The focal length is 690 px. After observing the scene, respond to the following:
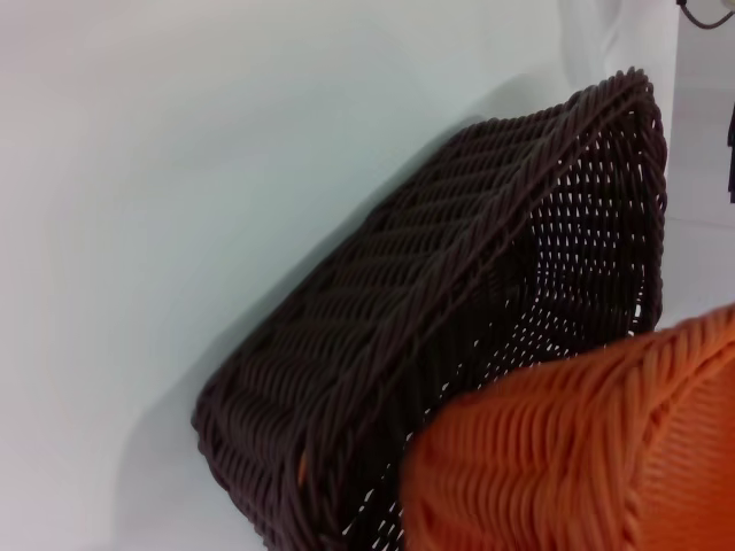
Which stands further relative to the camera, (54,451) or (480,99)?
(480,99)

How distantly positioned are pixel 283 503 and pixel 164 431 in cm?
8.6

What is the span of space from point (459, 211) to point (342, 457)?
0.12m

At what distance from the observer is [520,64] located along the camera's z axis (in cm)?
43.1

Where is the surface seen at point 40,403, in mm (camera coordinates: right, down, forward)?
(-112, 42, 236)

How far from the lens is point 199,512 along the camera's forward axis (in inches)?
11.95

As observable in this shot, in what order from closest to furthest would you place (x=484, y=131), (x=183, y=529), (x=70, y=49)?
1. (x=70, y=49)
2. (x=183, y=529)
3. (x=484, y=131)

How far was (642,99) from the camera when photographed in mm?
343

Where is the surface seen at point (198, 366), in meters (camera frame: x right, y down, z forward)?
(-0.072, 0.037, 0.284)

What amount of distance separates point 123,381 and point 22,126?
0.320 ft

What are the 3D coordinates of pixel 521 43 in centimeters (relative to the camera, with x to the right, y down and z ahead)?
(8.9, -14.2, 42.5)

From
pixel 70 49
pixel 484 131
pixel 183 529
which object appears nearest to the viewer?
pixel 70 49

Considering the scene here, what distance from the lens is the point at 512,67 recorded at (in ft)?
1.39

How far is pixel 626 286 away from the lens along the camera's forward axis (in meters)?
0.43

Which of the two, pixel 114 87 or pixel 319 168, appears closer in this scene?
pixel 114 87

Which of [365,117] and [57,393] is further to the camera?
[365,117]

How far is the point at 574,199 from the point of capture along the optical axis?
1.385ft

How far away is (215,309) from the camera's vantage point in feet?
0.93

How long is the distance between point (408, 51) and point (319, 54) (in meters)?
0.06

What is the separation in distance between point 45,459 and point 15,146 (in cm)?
10.7

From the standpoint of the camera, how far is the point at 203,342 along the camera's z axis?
284mm

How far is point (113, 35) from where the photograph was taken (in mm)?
226

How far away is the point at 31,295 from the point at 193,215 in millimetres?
65
